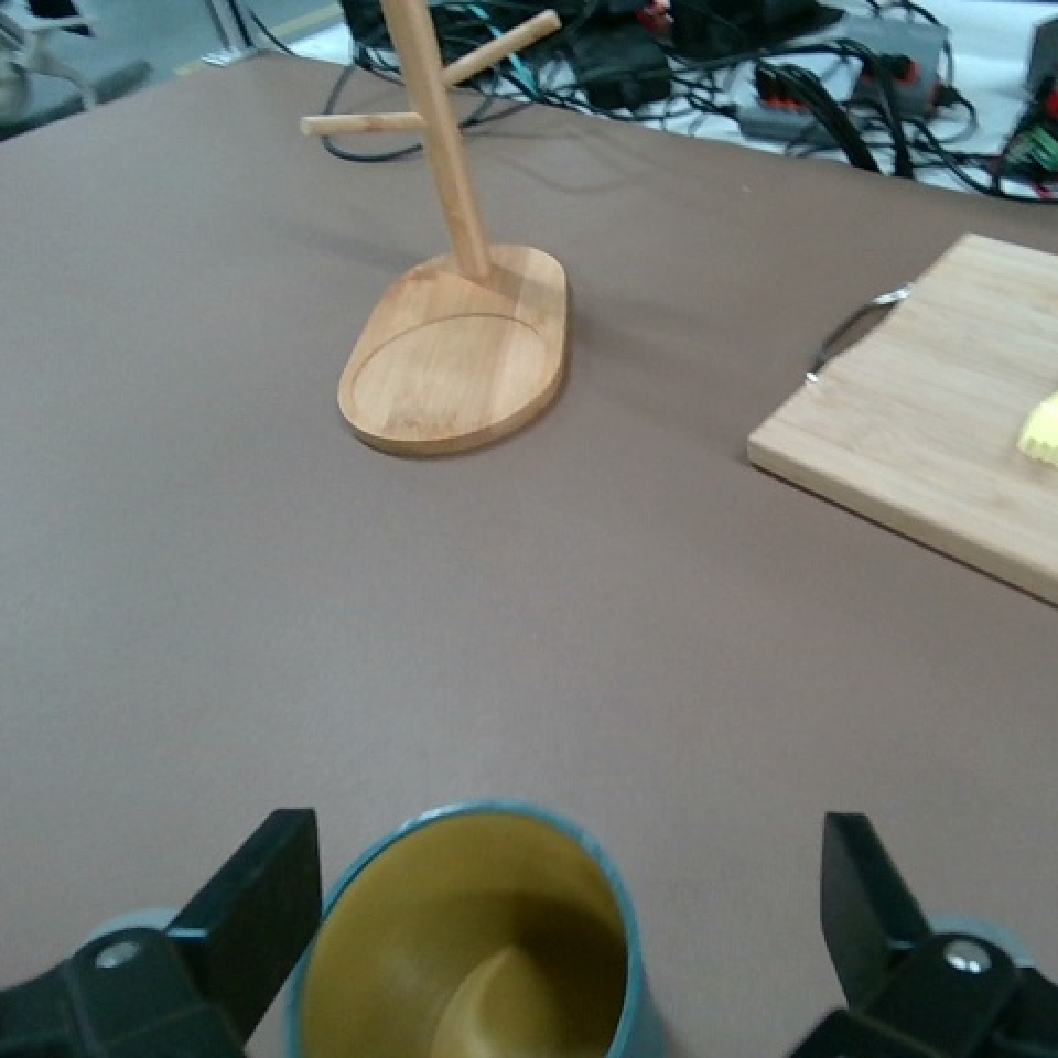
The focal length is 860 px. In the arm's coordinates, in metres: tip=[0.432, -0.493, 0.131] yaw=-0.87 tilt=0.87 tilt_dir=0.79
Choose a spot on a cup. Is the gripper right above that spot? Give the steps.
Cup: pixel (477, 935)
Where the gripper would land: (646, 1053)
Error right in the image: about -0.051 m
Error up in the image: about 0.028 m
Image right, in the arm's axes = (cos(yaw), sin(yaw)) = (cos(-0.87), sin(-0.87)) = (0.645, -0.764)
Image up, in the arm's axes = (-sin(yaw), cos(yaw)) = (0.764, 0.645)
Move = error right * image right + error up * image up = -0.051 * (0.645, -0.764) + 0.028 * (0.764, 0.645) = (-0.012, 0.057) m
Target = tip + move = (0.432, -0.493) + (-0.012, 0.057) = (0.420, -0.436) m
Distance to move = sqrt((-0.012)^2 + 0.057^2) = 0.058 m
Lined up (within 0.02 m)? 0.058 >= 0.02, so no
